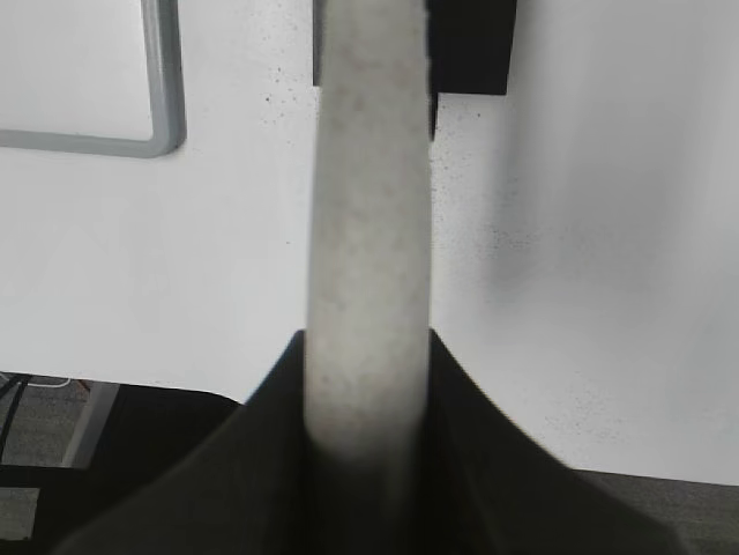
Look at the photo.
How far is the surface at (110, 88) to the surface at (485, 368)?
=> 8 inches
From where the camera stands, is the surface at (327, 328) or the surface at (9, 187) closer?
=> the surface at (327, 328)
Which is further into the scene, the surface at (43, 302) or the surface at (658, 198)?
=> the surface at (43, 302)
